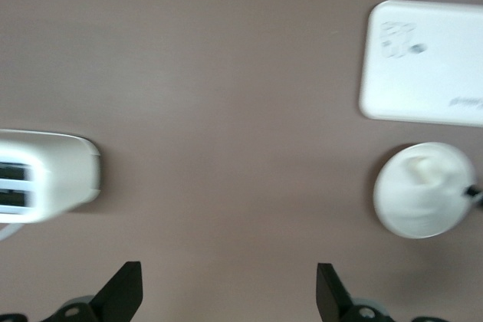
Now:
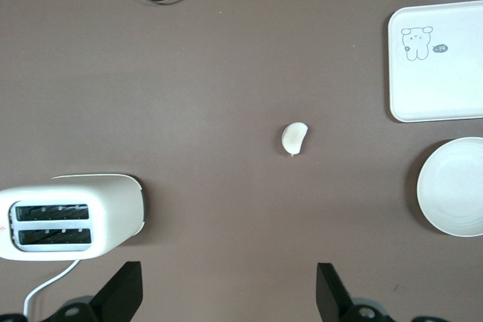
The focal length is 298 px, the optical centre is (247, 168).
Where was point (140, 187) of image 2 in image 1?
[96, 152]
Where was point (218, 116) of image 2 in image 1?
[186, 87]
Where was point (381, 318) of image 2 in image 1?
on the gripper
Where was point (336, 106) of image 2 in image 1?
[309, 93]
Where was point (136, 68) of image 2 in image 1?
[101, 22]
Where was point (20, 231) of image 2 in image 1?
out of view
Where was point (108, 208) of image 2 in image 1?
[52, 171]
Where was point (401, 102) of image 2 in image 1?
[371, 98]
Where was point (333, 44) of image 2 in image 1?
[313, 27]
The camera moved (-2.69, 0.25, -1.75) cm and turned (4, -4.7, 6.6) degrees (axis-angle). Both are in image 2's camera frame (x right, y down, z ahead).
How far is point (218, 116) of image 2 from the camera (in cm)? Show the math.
Match in image 1: (186, 87)
Lens distortion: small
Corrected for the turn = (186, 87) rotated by (-4, 4.7, -6.6) degrees = (204, 116)
Disparity in x = 204 - 218 = -14 px
Pixels from centre = 204 - 247 = -43 px
Depth = (focal length · move right - pixels from centre · move ahead) / disparity = (298 · (-2.69) - (-43) · (-1.75)) / (-14) = (-801.62 - 75.25) / (-14) = -876.87 / (-14) = 62.6 cm
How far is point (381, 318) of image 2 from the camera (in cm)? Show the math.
Match in image 1: it moves with the camera, so can't triangulate
Depth ≈ 10.1 cm
